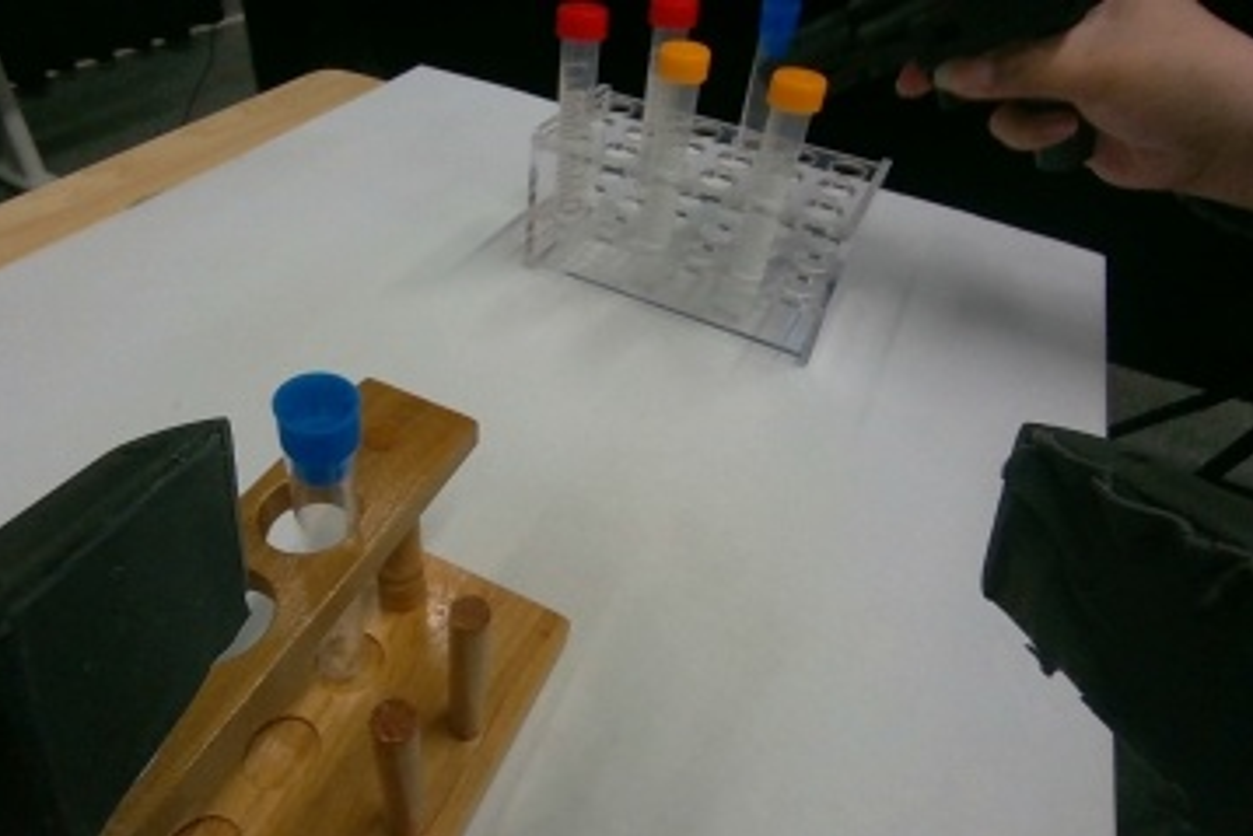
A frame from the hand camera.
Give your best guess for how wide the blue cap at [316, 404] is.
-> 15 mm.
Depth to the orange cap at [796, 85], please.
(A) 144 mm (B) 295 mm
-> B
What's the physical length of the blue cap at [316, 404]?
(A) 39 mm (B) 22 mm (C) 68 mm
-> B
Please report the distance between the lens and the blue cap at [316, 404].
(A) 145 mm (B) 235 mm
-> A
